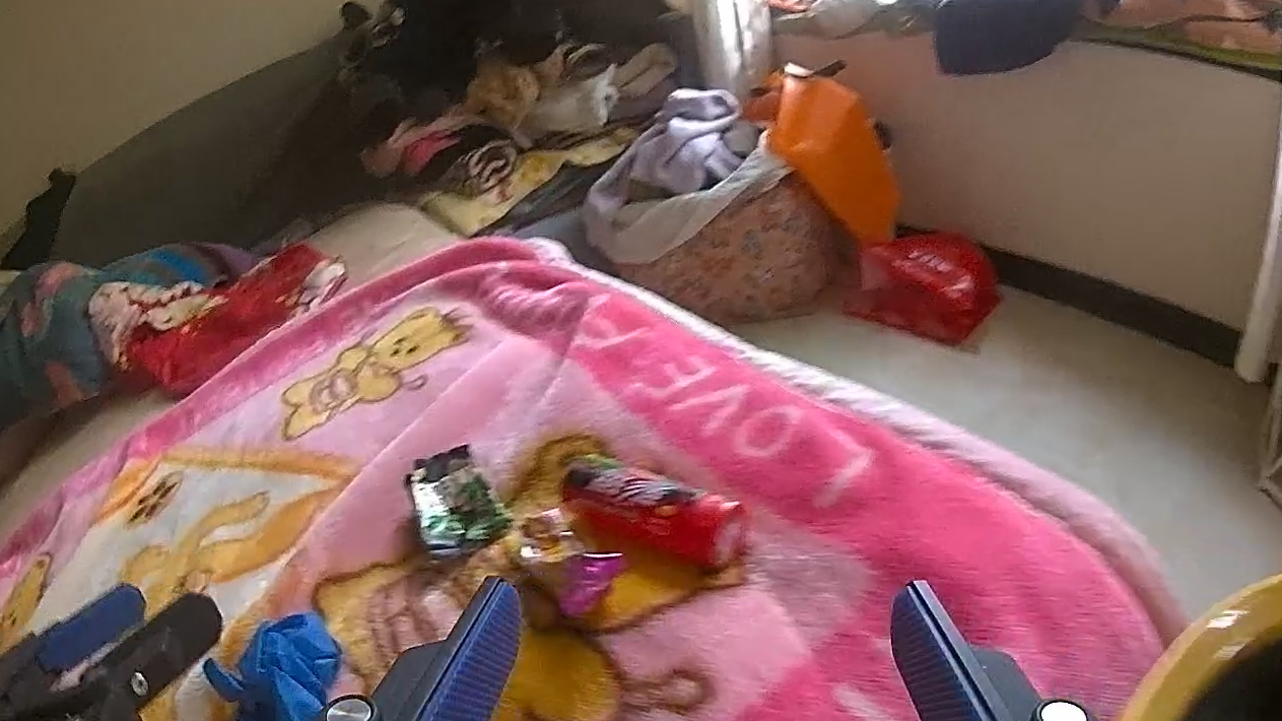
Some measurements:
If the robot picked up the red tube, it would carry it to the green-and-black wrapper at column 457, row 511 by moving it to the left in the frame.
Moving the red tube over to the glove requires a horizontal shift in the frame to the left.
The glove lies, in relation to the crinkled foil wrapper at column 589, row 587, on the left side of it in the image.
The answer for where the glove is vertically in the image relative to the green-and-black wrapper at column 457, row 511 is down.
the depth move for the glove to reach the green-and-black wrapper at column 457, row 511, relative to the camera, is farther
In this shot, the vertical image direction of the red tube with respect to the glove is up.
